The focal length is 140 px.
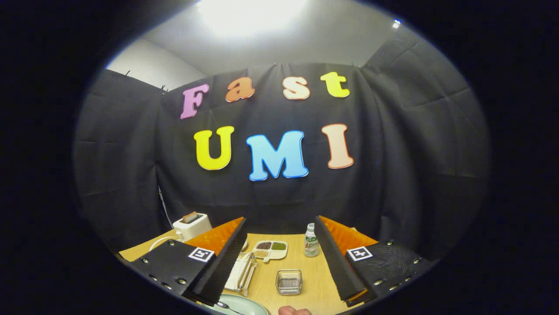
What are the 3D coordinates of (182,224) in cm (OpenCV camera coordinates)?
(-48.8, 33.7, 49.5)

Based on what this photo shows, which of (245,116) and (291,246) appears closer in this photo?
(291,246)

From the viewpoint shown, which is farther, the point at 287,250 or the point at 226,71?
the point at 226,71

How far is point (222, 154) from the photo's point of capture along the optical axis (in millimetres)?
822

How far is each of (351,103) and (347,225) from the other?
92.0cm

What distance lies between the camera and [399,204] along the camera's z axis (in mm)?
601

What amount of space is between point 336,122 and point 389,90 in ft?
1.587

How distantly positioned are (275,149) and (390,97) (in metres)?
0.845

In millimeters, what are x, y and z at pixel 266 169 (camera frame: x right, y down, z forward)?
(-100, 41, 820)

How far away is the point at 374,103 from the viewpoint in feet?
2.463

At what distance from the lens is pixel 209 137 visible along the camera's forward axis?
0.827m

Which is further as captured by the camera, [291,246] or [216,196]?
[216,196]

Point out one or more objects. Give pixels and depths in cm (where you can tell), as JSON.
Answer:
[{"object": "metal spoon", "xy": [226, 306]}, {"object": "white toaster", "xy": [192, 225], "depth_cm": 51.4}, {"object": "wooden table", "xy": [316, 288]}, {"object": "small bottle", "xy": [310, 241], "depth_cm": 45.8}, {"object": "white dish rack", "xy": [243, 271]}, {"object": "small wire basket", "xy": [288, 281]}]

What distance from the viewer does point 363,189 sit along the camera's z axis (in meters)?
0.784

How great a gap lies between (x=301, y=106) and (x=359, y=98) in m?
0.424

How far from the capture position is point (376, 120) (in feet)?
2.457

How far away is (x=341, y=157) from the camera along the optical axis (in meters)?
0.799

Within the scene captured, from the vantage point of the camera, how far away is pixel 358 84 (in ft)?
2.606
